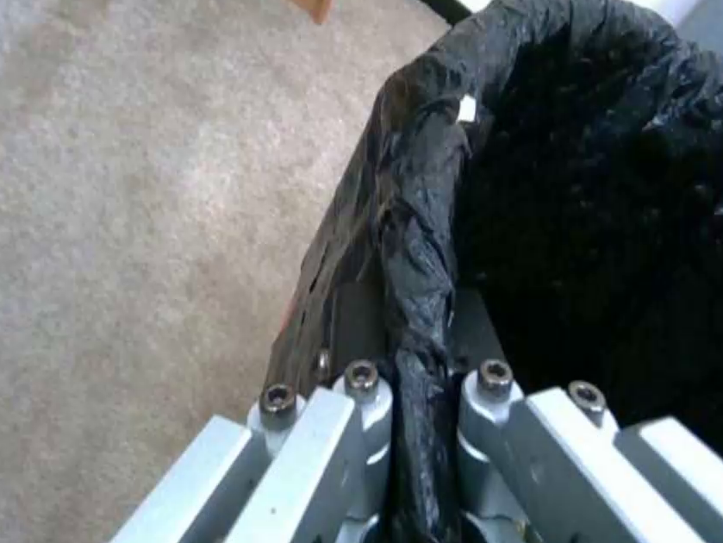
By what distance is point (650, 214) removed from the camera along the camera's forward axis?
7.80 inches

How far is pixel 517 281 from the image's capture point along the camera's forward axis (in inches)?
8.98

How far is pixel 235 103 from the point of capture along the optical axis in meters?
0.582

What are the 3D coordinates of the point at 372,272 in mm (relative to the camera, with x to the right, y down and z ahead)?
(3, 0, 108)

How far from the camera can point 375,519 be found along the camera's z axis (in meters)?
0.083

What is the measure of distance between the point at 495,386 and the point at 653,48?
141mm

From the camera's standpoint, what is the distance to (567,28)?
0.477 feet

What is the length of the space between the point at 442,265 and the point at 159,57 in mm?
573

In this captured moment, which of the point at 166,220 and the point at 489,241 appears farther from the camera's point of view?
the point at 166,220

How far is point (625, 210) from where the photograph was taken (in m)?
0.199

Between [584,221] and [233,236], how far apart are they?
0.381 m

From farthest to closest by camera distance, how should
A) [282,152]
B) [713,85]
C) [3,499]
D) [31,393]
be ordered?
[282,152], [31,393], [3,499], [713,85]

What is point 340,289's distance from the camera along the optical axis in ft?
0.348

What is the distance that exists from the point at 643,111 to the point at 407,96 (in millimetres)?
120

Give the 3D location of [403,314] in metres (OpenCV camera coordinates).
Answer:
(0.009, 0.007, 0.088)

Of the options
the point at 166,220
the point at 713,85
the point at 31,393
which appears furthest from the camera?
the point at 166,220

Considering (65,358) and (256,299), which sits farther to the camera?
(256,299)

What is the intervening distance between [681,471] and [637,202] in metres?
0.165

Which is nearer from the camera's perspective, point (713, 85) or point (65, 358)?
point (713, 85)

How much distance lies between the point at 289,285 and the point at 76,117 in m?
0.262

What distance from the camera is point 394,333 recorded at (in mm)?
87

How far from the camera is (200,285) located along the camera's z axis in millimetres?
440

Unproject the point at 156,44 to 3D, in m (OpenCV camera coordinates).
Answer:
(-0.267, -0.223, 0.557)
